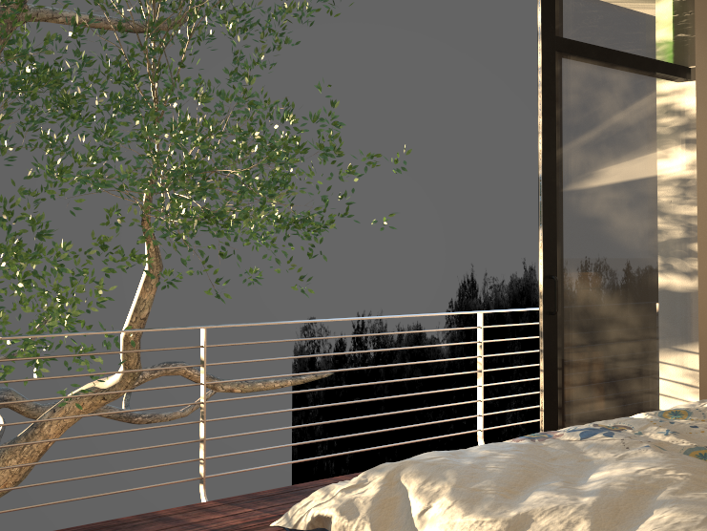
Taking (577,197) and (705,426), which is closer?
(705,426)

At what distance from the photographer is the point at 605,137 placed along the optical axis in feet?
12.4

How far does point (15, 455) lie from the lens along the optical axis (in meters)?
9.82

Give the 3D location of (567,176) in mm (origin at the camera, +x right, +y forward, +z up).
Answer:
(943, 3642, 393)

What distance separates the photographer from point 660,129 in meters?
4.01

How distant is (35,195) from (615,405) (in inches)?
221

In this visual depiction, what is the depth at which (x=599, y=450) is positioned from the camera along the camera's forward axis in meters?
2.09

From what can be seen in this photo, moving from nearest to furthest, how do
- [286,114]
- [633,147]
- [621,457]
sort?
[621,457] < [633,147] < [286,114]

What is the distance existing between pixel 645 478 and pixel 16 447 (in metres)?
9.29

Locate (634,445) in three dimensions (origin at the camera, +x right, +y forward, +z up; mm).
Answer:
(704, 2074, -451)

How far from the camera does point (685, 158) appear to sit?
4.12 m

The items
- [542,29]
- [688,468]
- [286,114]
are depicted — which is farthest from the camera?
[286,114]

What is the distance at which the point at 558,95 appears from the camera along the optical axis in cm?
361

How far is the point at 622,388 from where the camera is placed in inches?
152

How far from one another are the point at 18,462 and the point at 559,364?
7.92 m

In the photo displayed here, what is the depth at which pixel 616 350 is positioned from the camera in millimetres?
3827

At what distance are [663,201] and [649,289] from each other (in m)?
0.45

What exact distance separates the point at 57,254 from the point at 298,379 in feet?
18.6

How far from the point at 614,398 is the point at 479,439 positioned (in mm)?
1144

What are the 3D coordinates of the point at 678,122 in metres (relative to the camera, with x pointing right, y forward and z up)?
(1.64, 4.09, 0.72)

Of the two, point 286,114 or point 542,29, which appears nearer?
point 542,29

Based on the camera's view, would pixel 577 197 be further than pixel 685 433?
Yes

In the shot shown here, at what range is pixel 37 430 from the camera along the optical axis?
388 inches
